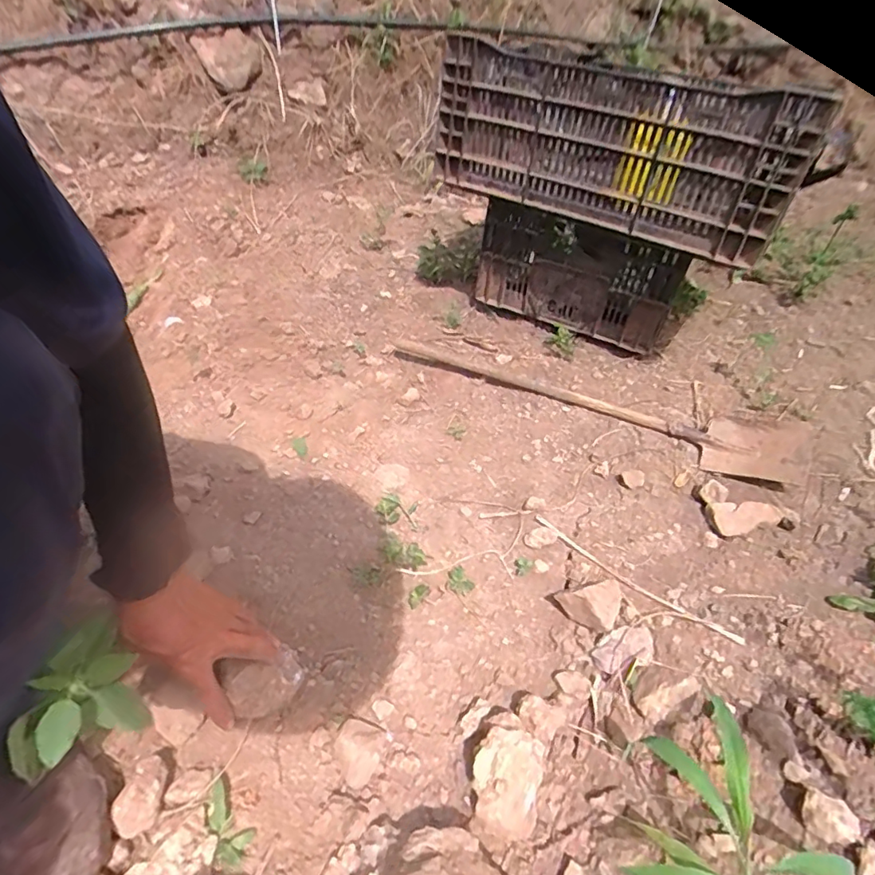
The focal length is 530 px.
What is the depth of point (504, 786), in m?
0.454
